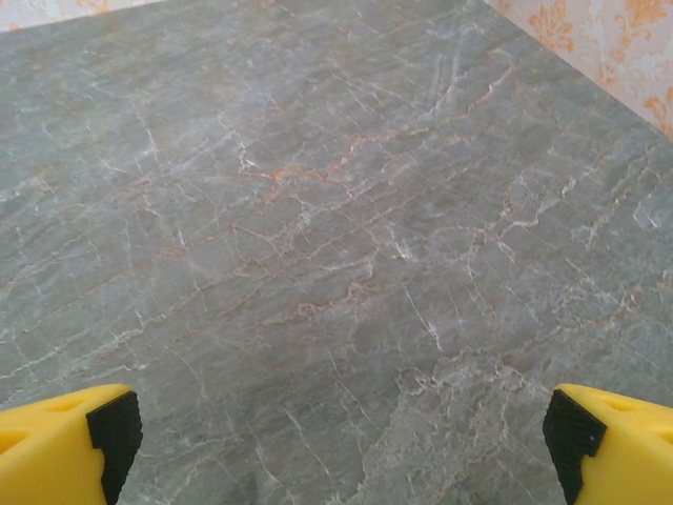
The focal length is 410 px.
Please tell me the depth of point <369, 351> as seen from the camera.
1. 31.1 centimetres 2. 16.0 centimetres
2. 16.0 centimetres
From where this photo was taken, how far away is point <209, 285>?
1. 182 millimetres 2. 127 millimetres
1. 182 millimetres
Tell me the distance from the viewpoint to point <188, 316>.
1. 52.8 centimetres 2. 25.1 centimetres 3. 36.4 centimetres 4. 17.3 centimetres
4. 17.3 centimetres
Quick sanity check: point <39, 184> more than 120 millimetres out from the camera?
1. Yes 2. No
1. Yes
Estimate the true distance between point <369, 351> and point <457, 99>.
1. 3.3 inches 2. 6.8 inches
2. 6.8 inches
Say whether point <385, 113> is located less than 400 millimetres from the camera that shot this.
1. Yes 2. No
1. Yes
